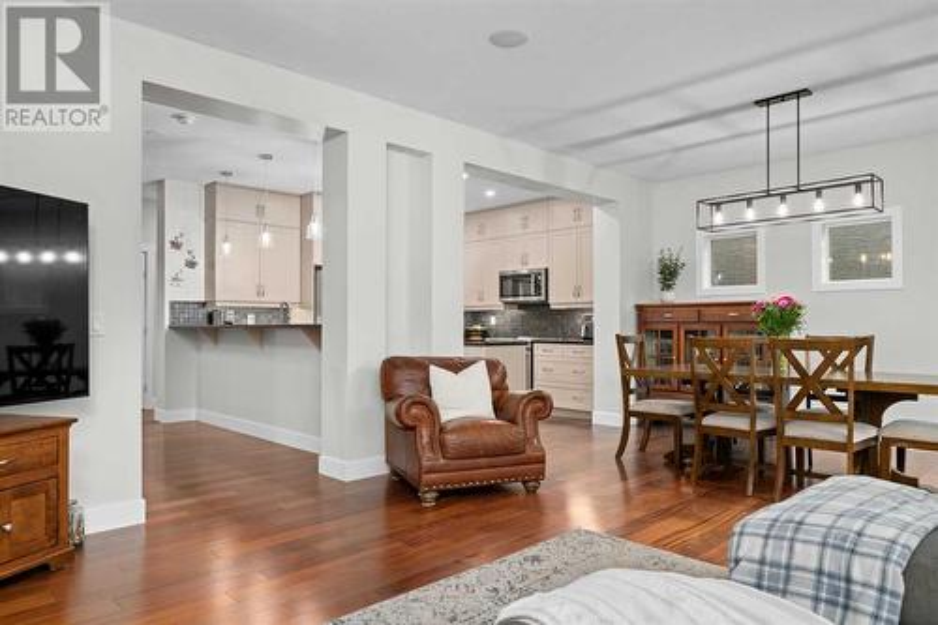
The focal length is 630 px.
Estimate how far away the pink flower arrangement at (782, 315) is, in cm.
457.8
